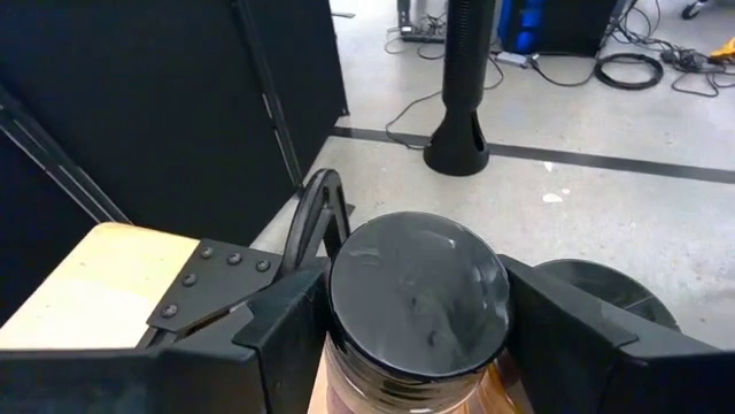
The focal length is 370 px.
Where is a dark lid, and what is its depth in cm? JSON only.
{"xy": [419, 289], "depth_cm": 8.9}
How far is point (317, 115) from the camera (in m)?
1.422
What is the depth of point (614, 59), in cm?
166.9
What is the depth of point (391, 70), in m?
1.830
